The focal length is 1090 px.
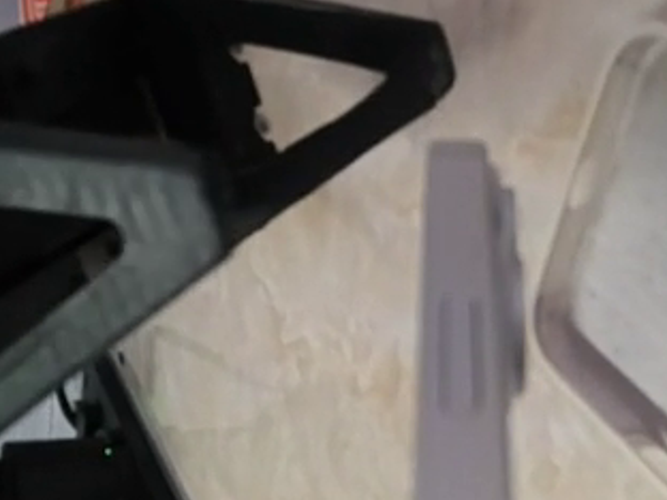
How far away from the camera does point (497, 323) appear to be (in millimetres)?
101

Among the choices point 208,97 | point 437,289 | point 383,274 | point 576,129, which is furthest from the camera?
point 383,274

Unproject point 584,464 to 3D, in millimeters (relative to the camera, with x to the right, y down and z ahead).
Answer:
(54, 47, 229)

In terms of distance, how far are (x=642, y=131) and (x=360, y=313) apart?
0.439 feet

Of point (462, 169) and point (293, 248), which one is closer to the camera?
point (462, 169)

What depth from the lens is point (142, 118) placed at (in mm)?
267

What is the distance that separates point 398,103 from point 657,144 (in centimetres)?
5.8

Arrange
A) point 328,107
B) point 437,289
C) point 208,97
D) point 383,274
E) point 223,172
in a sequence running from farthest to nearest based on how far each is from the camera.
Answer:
1. point 328,107
2. point 383,274
3. point 208,97
4. point 223,172
5. point 437,289

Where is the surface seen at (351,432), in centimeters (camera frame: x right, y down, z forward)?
(0.5, 5.6, 33.3)

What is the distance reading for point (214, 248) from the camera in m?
0.152

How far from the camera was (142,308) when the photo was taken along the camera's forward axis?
159mm

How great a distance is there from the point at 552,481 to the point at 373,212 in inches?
4.34

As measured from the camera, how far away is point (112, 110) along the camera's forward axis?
10.08 inches

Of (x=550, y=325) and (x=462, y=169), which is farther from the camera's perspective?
(x=550, y=325)

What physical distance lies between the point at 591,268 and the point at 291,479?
181 mm

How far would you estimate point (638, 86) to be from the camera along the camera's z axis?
0.215 meters

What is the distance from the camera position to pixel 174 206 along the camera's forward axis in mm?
151

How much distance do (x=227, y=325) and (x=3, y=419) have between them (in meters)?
0.268

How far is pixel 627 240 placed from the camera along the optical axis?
0.715ft

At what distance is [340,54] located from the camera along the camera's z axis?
0.786 ft

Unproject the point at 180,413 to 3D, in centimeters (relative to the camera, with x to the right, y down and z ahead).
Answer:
(-7.0, 7.4, 49.6)

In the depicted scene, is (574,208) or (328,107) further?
(328,107)

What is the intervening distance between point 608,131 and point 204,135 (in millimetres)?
98
